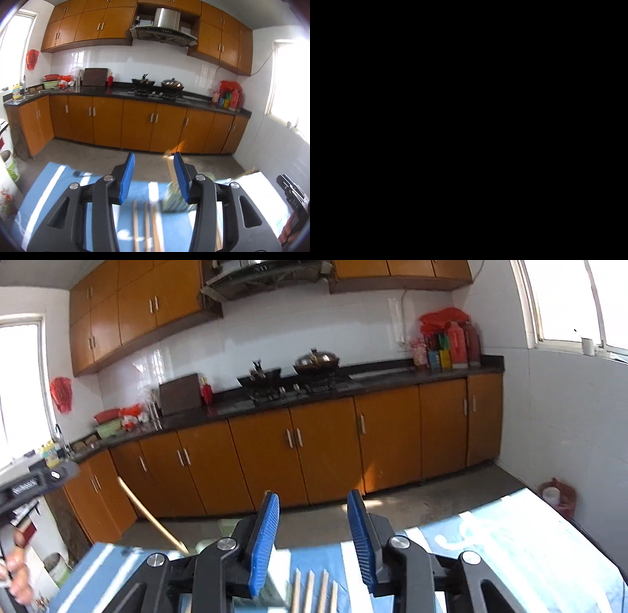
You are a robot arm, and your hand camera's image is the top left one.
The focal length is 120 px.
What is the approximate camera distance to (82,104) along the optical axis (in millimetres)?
1240

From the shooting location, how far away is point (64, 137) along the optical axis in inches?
55.15

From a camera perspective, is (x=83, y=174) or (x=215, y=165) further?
(x=215, y=165)

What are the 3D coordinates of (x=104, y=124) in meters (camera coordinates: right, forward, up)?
(-0.615, 1.371, 0.029)

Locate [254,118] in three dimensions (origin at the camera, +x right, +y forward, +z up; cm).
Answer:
(157.1, 138.9, 12.2)

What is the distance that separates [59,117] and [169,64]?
1810 mm

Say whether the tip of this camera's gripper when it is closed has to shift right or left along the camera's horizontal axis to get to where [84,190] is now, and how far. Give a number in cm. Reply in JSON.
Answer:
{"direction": "left", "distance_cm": 5.2}

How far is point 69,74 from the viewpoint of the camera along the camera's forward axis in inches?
60.79

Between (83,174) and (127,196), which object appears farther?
(83,174)

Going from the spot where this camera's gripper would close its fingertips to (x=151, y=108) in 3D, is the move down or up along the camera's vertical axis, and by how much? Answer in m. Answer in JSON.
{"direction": "up", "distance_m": 0.243}

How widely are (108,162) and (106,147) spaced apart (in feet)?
1.05

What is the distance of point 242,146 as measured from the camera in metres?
1.60

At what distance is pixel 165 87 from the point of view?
148.3cm

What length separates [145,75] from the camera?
4.503 feet

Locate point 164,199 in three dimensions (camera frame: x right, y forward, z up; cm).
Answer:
(2.9, 32.3, -22.7)

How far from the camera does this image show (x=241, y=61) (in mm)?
1312

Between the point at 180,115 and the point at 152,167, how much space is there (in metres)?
0.71

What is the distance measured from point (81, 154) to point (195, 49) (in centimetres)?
205.8

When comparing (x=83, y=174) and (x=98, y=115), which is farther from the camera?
(x=98, y=115)

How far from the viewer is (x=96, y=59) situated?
1.52 meters

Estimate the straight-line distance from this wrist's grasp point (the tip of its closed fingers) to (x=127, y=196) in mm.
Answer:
315

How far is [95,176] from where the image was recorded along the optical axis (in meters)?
0.40

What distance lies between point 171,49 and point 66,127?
1.93m

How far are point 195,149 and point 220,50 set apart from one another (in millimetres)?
1513

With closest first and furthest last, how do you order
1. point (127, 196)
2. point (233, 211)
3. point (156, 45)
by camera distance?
point (233, 211), point (127, 196), point (156, 45)

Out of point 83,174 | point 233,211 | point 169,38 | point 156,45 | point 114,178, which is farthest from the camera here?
point 156,45

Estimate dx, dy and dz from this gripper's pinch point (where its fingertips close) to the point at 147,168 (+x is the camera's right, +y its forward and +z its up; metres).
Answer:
(-0.087, 1.210, -0.467)
